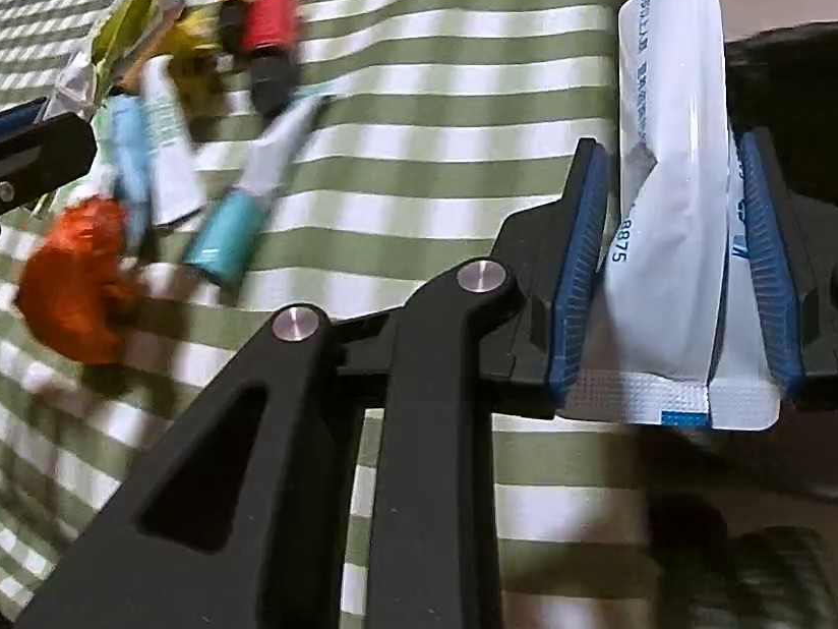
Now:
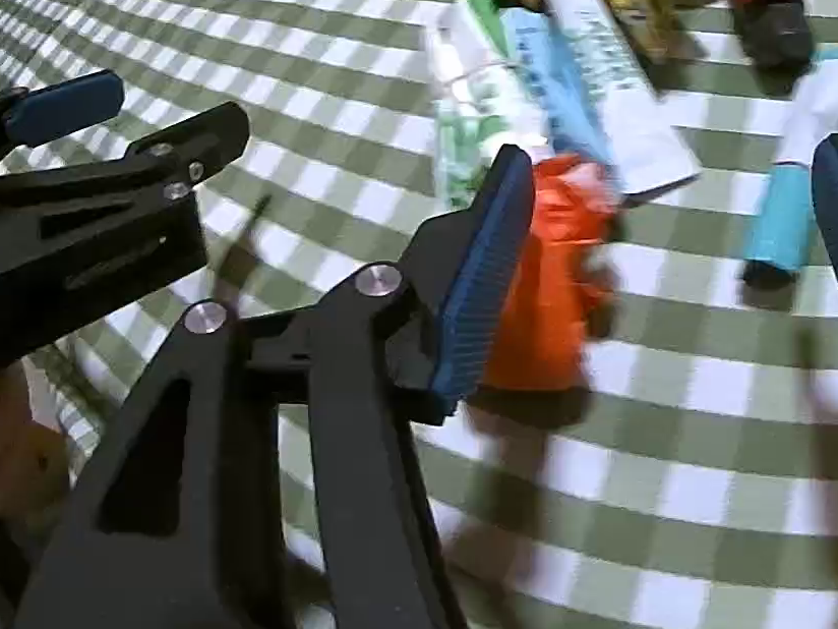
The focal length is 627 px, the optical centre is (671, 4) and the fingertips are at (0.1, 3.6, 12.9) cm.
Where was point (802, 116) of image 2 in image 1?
[255, 151]
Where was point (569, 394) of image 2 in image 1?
[112, 368]
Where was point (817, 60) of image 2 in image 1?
[293, 101]
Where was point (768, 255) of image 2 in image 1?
[204, 261]
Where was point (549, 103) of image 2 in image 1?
[120, 164]
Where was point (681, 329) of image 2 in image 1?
[172, 320]
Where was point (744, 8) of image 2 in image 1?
[244, 66]
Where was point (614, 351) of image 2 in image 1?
[140, 339]
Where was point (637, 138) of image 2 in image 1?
[170, 183]
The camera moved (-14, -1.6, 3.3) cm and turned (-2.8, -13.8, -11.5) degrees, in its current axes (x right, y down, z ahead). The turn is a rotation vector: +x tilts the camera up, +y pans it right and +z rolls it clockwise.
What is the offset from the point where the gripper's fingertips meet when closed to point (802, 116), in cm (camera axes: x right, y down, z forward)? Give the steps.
In image 1: (255, 151)
Lens distortion: too large to triangulate
Depth by eye: about 17.5 cm
Right of the camera: about 3.8 cm
Down from the camera: about 3.2 cm
From the fingertips = (right, down, depth) - fingertips = (3.8, 3.2, 17.5) - (0.1, 3.6, 12.9) = (3.7, -0.4, 4.6) cm
If I closed now, would that point be between the fingertips? no
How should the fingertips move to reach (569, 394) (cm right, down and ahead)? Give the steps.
In image 1: (112, 368)
Lens distortion: too large to triangulate
Depth by eye: about 12.9 cm
Right of the camera: about -2.5 cm
Down from the camera: about 9.4 cm
From the fingertips = (right, down, depth) - fingertips = (-2.5, 9.4, 12.9) - (0.1, 3.6, 12.9) = (-2.6, 5.8, 0.0) cm
If I closed now, would that point be between the fingertips? no
